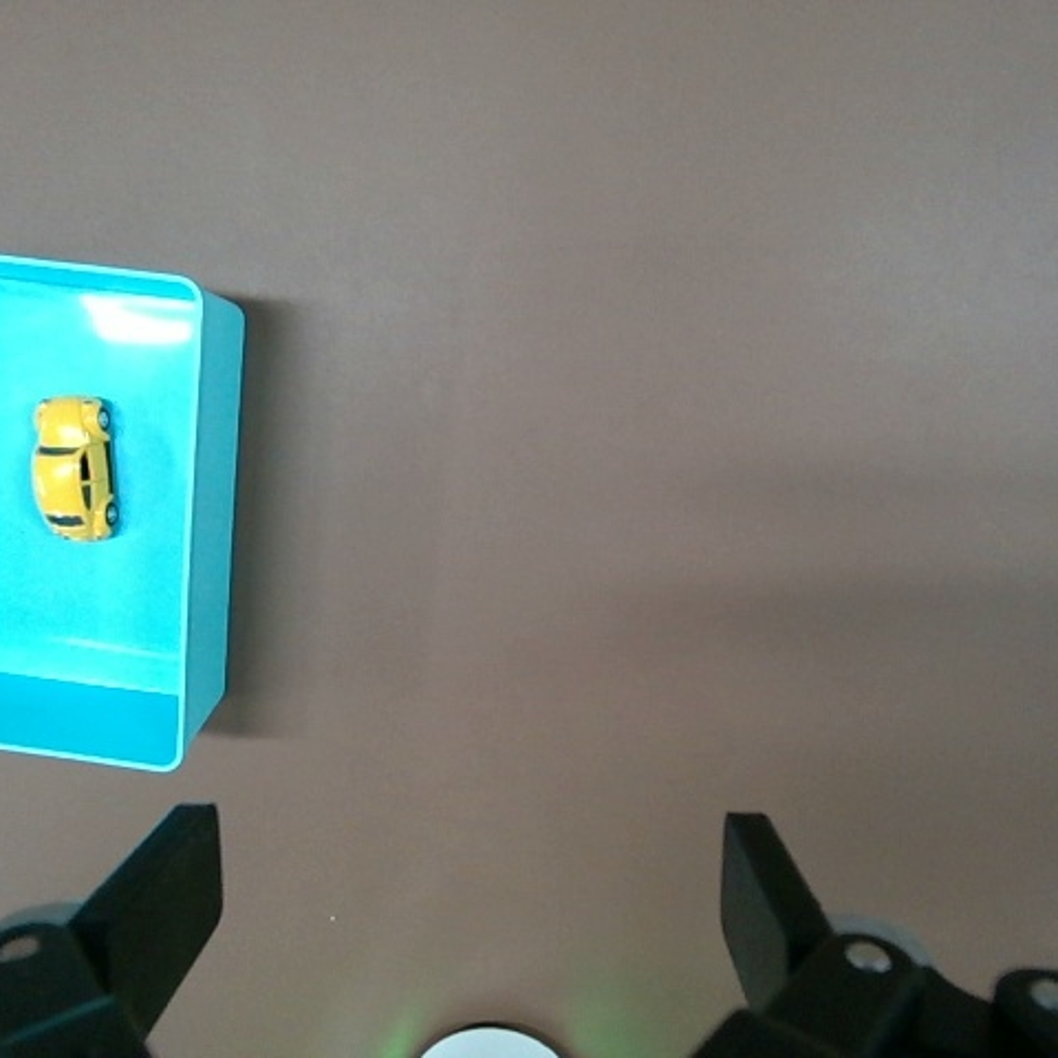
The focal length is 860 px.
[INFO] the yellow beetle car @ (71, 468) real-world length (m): 0.102
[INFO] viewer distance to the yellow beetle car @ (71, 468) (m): 0.594
